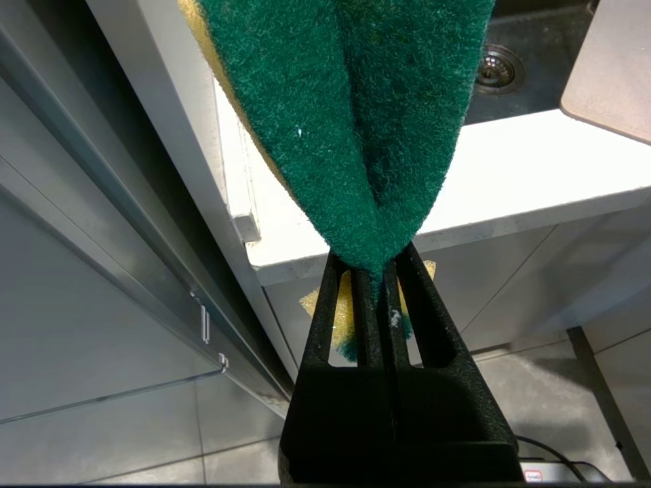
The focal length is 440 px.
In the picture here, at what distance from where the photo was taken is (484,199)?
0.38m

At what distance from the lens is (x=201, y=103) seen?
0.26 metres

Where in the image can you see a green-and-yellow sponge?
(348,122)

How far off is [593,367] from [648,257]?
53.8cm

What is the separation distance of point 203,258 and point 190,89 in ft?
0.50

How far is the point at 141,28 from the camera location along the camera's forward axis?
18.0 centimetres

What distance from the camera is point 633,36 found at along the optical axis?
1.480 feet

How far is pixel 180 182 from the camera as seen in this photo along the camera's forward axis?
29.9 centimetres

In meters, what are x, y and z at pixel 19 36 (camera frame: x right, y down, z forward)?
(-0.108, -0.073, 0.157)

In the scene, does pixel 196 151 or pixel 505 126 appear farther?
pixel 505 126

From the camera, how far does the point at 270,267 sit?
1.141ft

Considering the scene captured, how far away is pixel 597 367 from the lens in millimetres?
1041

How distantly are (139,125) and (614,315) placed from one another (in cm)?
103.1

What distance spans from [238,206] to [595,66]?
0.39m

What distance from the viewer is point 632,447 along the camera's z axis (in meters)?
0.98

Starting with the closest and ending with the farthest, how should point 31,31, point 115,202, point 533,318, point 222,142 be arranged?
point 31,31 < point 115,202 < point 222,142 < point 533,318

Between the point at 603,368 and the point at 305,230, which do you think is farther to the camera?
the point at 603,368

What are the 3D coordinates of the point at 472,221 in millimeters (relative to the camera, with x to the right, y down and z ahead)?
(125, -18, 370)
